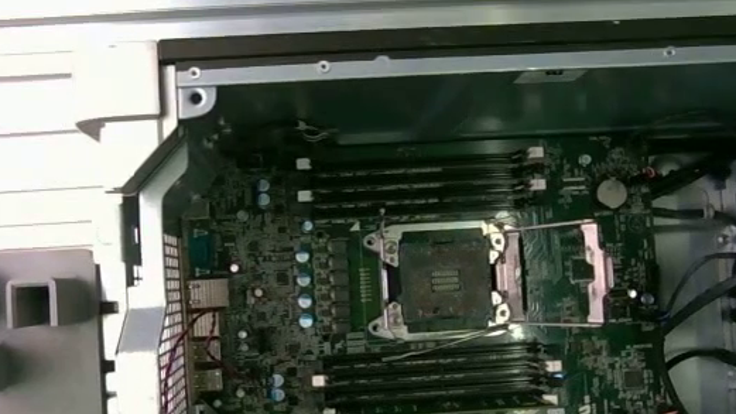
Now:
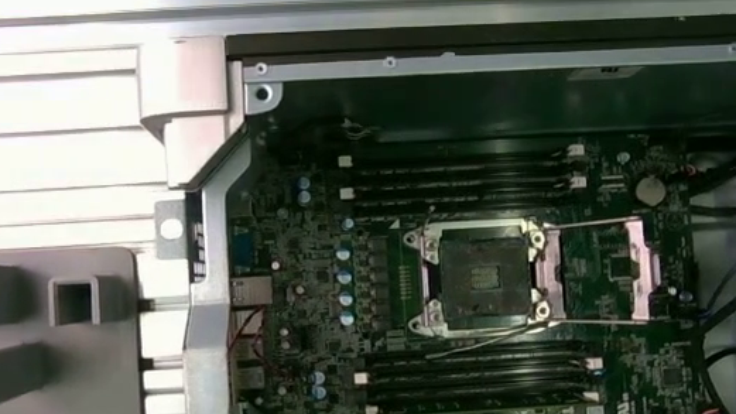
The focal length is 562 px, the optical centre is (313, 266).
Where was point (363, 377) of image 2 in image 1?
[321, 380]
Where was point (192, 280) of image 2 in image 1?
[131, 283]
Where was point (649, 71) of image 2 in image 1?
[586, 74]
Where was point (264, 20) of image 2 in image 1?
[227, 22]
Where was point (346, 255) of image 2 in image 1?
[306, 257]
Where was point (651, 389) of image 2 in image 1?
[613, 391]
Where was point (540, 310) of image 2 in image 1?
[500, 312]
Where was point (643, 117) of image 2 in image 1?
[600, 120]
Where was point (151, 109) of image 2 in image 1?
[85, 113]
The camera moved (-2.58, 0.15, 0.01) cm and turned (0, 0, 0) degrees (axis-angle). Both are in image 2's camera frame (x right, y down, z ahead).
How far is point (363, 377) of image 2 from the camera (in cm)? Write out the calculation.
Match in image 1: (321, 380)
Lens distortion: small
With the camera's turn undone = (321, 380) rotated by (0, 0, 0) degrees = (321, 380)
Parallax in x = 321 - 363 = -42 px
Pixels from centre = 321 - 313 = 8 px
Depth = (focal length * move right - pixels from centre * move ahead) / parallax = (562 * (-2.58) - 8 * 0.01) / (-42) = (-1449.96 - 0.08) / (-42) = -1450.04 / (-42) = 34.5 cm
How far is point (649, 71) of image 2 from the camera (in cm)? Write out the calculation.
Match in image 1: (586, 74)
Lens distortion: small
With the camera's turn undone = (586, 74) rotated by (0, 0, 0) degrees = (586, 74)
Parallax in x = 586 - 649 = -63 px
Pixels from centre = 586 - 313 = 273 px
Depth = (focal length * move right - pixels from centre * move ahead) / parallax = (562 * (-2.58) - 273 * 0.01) / (-63) = (-1449.96 - 2.73) / (-63) = -1452.69 / (-63) = 23.1 cm
